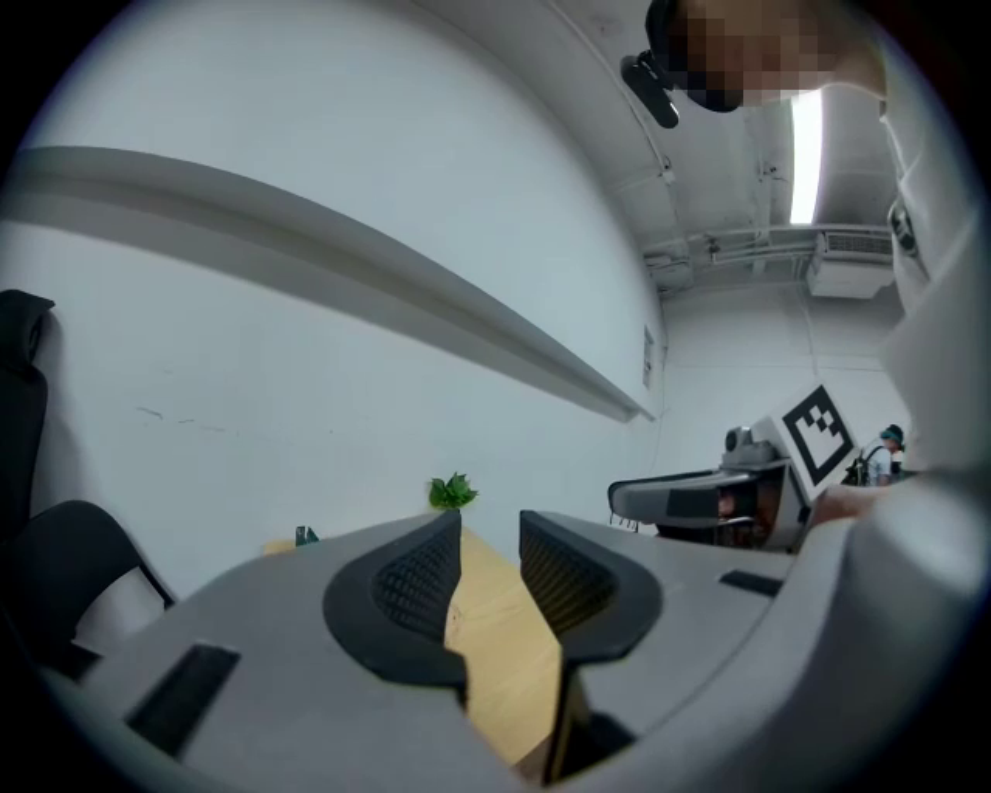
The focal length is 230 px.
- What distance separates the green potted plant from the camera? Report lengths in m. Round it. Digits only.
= 0.76
